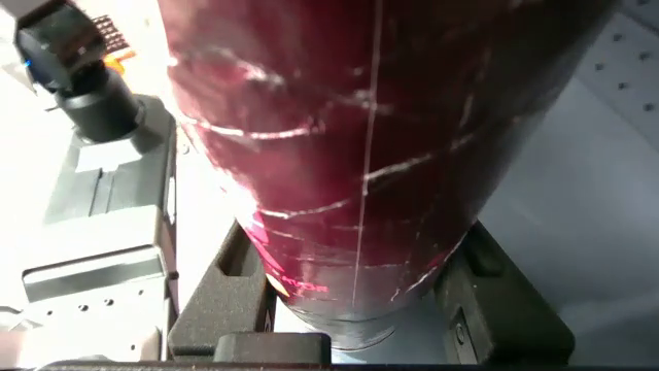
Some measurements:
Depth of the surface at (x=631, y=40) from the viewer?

~24.5 cm

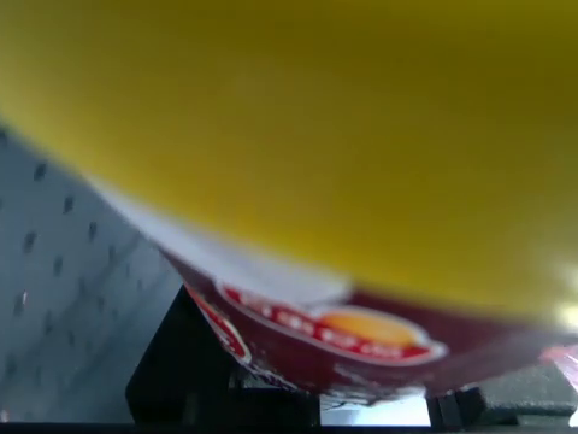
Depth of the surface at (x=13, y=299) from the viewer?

~19.3 cm

